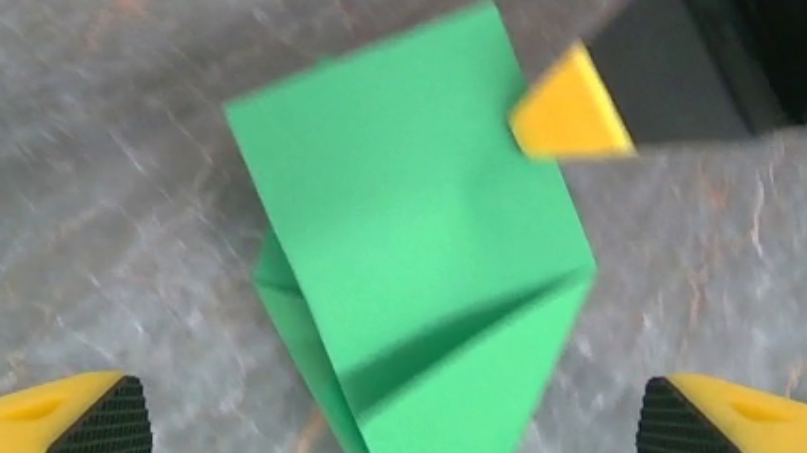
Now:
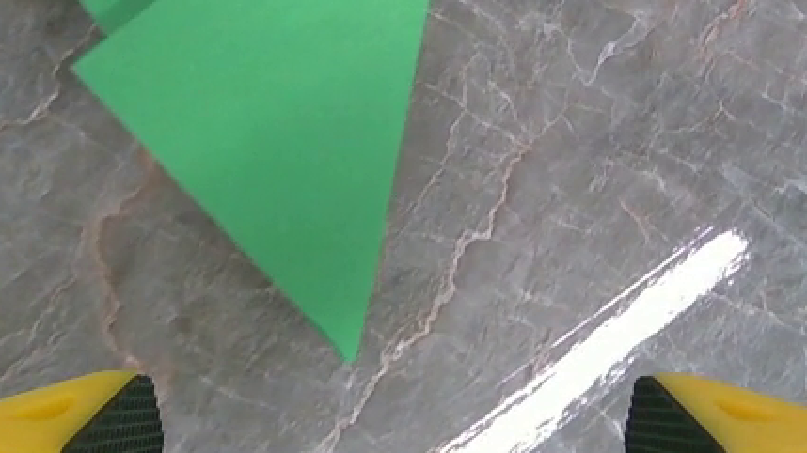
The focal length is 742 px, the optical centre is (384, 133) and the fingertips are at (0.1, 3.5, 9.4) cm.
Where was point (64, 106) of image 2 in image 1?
[245, 404]
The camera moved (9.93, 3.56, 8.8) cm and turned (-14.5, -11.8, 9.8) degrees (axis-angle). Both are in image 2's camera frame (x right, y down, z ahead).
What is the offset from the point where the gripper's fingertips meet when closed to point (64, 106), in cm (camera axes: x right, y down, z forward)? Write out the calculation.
Same point in image 1: (245, 404)
Lens distortion: small
With the camera's turn undone = (245, 404) rotated by (14.5, 11.8, -9.8) degrees = (432, 209)
Parallax in x = 432 - 64 = 368 px
Pixels from centre = 432 - 384 = 48 px
Depth = (focal length * move right - pixels from centre * move ahead) / parallax = (742 * 9.93 - 48 * 8.8) / 368 = (7368.06 - 422.4) / 368 = 6945.66 / 368 = 18.9 cm
Right of the camera = (x - centre x) * depth / focal length = (64 - 384) * 18.9 / 742 = -8.2 cm
Down from the camera = (y - centre y) * depth / focal length = (106 - 133) * 18.9 / 742 = -0.7 cm
Offset = (right, down, depth) - fingertips = (-8.2, -0.7, 18.9) - (0.1, 3.5, 9.4) = (-8.3, -4.2, 9.5) cm
Between the fingers? no
